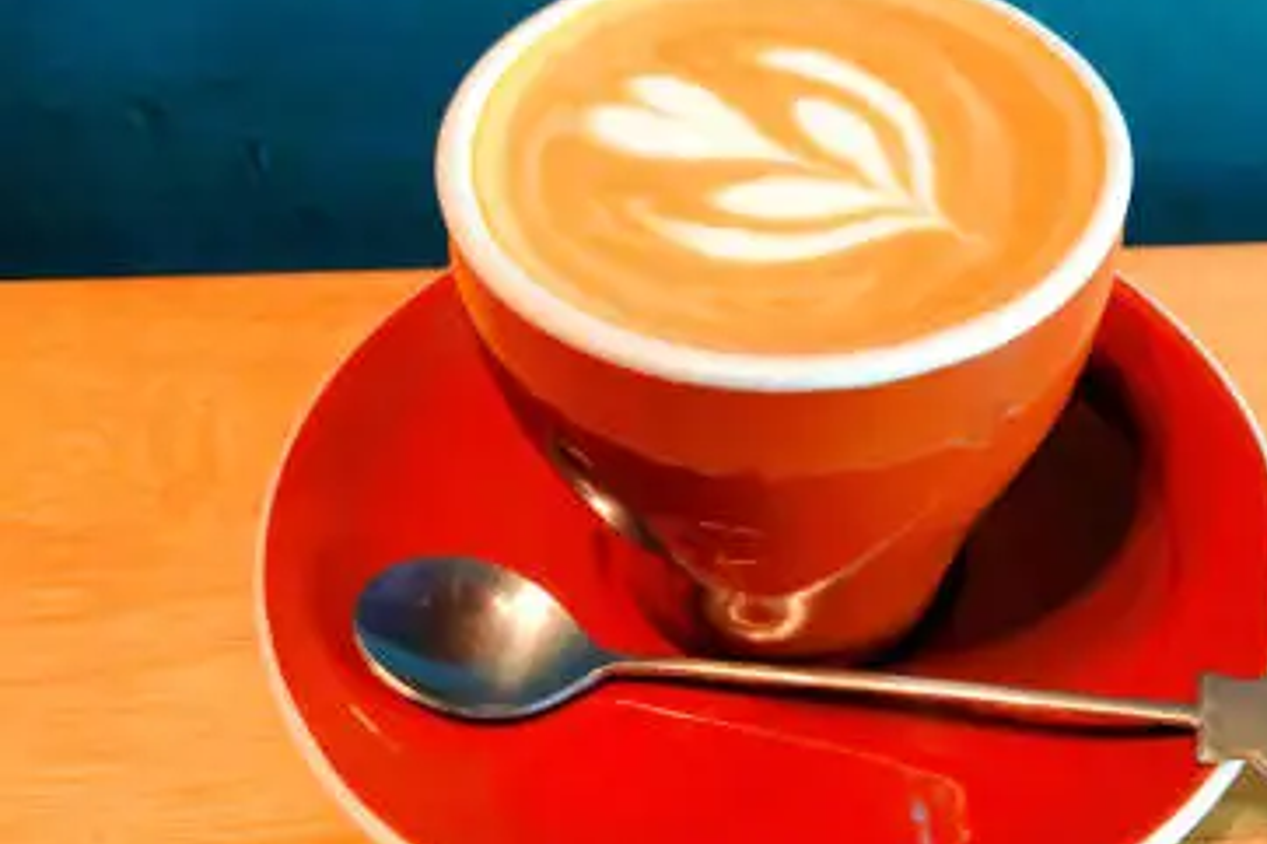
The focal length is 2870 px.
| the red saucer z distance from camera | 0.39 m |
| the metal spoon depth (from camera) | 0.39 m |
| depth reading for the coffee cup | 0.38 m |
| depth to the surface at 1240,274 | 0.48 m |
